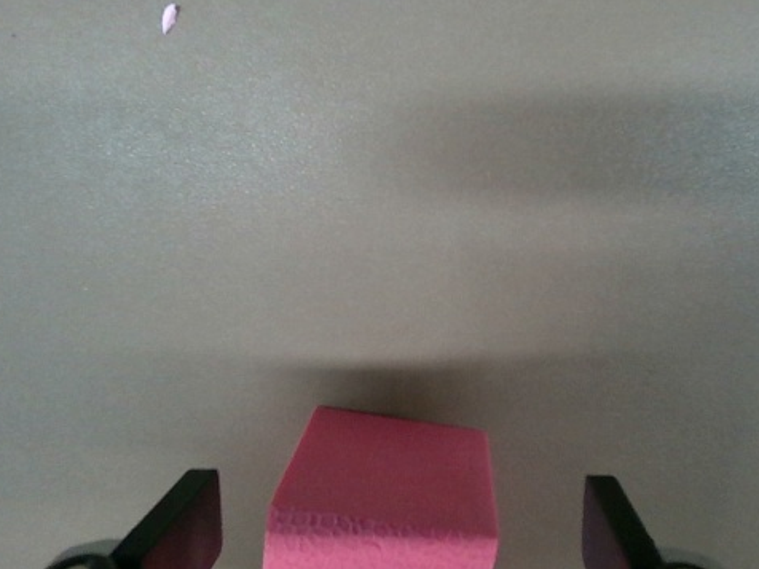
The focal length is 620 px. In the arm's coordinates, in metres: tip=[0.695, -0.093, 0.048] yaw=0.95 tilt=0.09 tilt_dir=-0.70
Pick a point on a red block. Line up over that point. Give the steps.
Red block: at (381, 520)
Spot straight below the gripper: (403, 503)
Offset right in the picture ≈ -0.004 m
Offset up in the picture ≈ -0.001 m
Picture right, in the arm's axes = (cos(yaw), sin(yaw)) = (cos(0.95), sin(0.95)) = (0.582, 0.813)
Picture up, in the arm's axes = (-sin(yaw), cos(yaw)) = (-0.813, 0.582)
Move = offset right × picture right + offset up × picture up = -0.004 × (0.582, 0.813) + (-0.001) × (-0.813, 0.582) = (-0.002, -0.004) m
Target = tip + move = (0.695, -0.093) + (-0.002, -0.004) = (0.693, -0.097) m
Distance to move = √((-0.002)² + (-0.004)²) = 0.004 m
Lined up already (within 0.02 m)? 0.004 < 0.02, so yes
